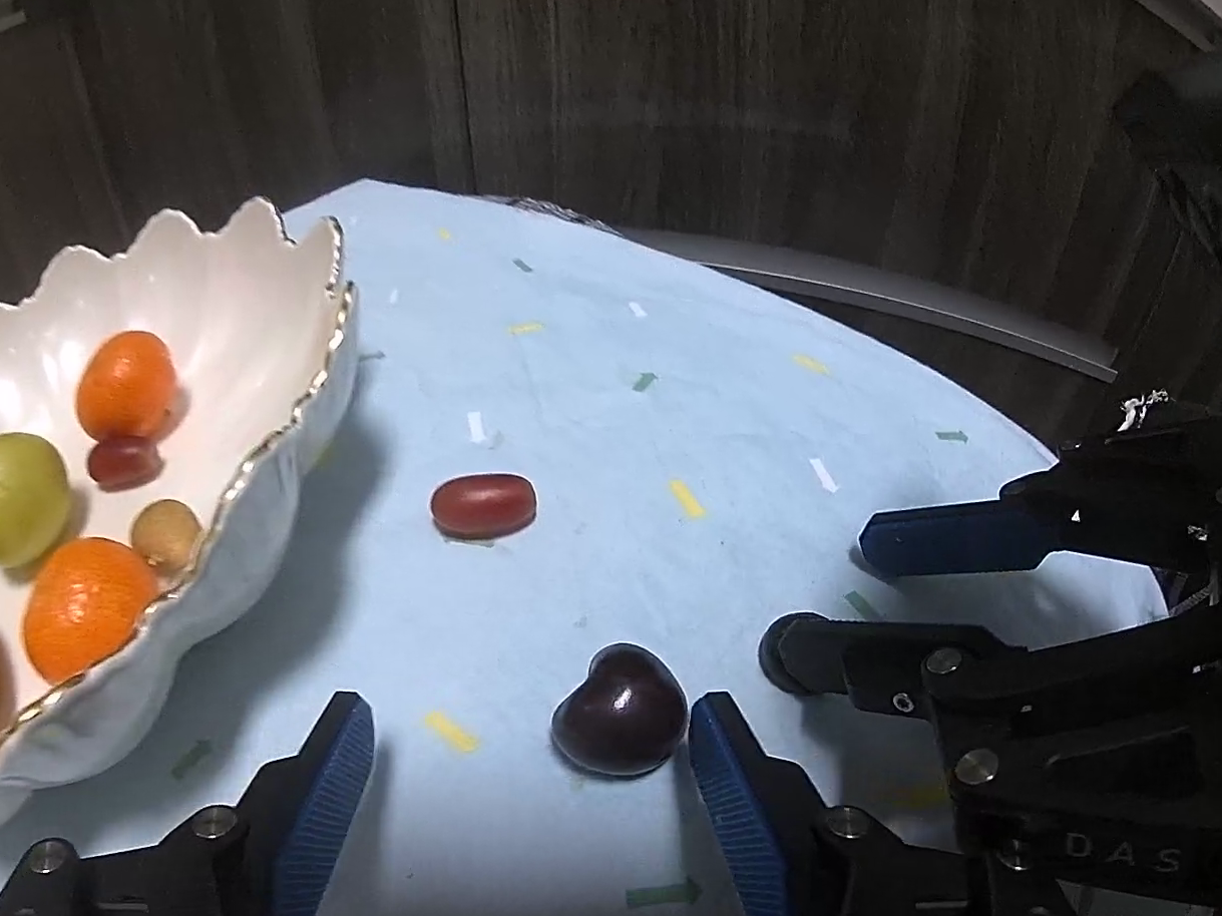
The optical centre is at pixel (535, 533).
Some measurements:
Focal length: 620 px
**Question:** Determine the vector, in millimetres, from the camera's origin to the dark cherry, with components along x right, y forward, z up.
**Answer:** (18, 124, -35)

